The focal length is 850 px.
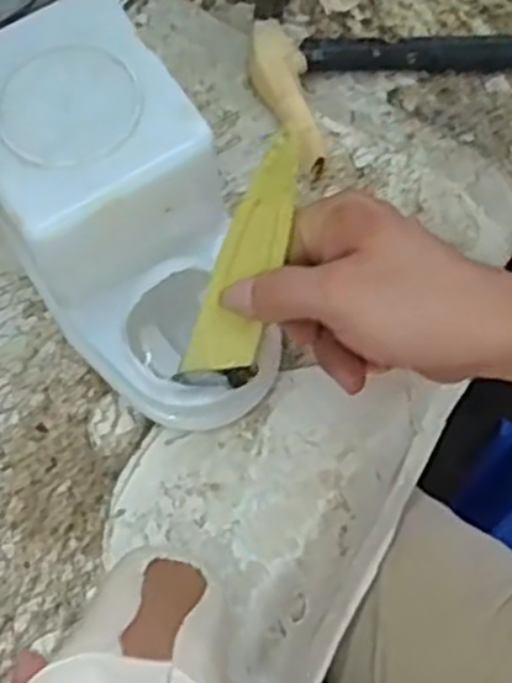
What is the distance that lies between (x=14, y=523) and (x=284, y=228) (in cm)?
20.4

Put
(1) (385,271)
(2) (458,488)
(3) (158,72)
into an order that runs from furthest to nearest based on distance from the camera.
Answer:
(2) (458,488) > (3) (158,72) > (1) (385,271)

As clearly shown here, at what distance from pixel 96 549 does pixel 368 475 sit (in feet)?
0.486

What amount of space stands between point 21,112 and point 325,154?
190 mm

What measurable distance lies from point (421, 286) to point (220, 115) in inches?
8.75

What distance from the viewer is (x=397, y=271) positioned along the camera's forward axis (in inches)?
13.68

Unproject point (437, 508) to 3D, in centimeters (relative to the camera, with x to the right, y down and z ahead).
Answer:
(13.2, 12.2, 63.4)

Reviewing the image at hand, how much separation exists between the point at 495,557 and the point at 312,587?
232 millimetres

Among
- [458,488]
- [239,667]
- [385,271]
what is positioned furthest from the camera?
[458,488]

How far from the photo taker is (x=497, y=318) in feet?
1.120

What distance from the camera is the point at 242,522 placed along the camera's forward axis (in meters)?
0.445

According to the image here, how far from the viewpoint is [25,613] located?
1.393ft

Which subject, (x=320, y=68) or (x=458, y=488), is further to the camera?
(x=458, y=488)

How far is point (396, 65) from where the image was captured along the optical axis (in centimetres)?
51.3

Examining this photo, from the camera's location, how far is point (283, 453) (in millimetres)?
451

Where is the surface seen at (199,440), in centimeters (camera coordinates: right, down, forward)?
(-3.0, 5.2, 45.0)

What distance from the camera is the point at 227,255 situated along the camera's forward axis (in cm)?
39.8

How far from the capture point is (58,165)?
36.9cm

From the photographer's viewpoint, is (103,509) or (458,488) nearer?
(103,509)

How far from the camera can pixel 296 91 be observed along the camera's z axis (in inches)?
19.39

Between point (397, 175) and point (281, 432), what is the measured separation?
16.7cm

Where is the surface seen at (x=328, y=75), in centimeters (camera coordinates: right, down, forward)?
(4.5, -16.3, 52.1)

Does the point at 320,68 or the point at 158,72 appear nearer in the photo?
the point at 158,72
